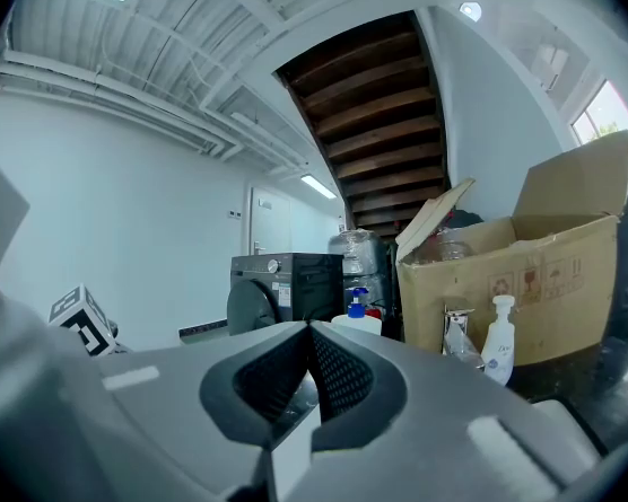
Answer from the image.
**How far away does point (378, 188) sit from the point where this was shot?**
about 1.83 metres

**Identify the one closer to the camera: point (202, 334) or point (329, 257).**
point (329, 257)

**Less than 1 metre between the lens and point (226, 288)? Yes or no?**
no

